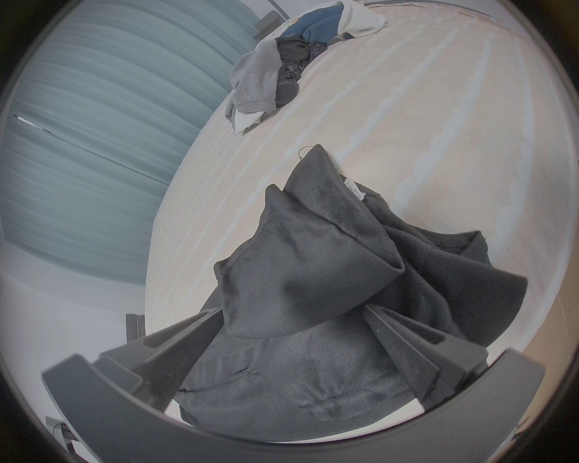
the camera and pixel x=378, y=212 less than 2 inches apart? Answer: no
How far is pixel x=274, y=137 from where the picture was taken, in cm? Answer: 23.6 centimetres
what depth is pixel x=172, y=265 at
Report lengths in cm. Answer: 41.1 centimetres
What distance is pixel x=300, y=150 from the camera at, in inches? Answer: 7.4 inches
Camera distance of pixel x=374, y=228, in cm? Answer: 9.6 centimetres
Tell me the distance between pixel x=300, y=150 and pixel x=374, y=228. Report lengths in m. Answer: 0.144 metres
